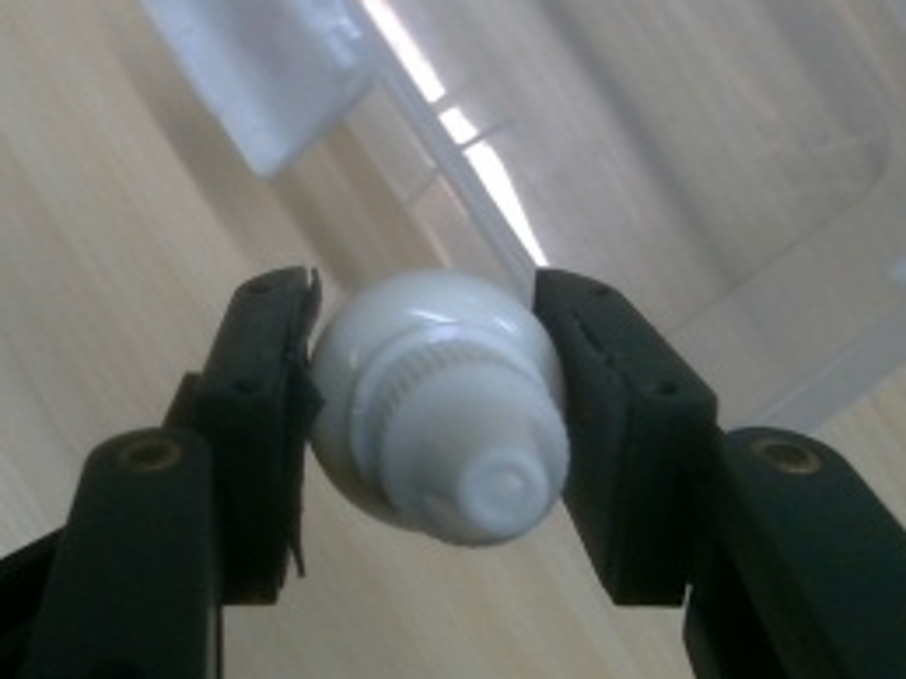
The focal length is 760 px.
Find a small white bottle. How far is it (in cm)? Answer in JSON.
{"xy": [439, 432], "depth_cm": 7.5}
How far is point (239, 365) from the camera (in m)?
0.081
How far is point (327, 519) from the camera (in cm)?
26.5
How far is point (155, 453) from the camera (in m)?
0.071
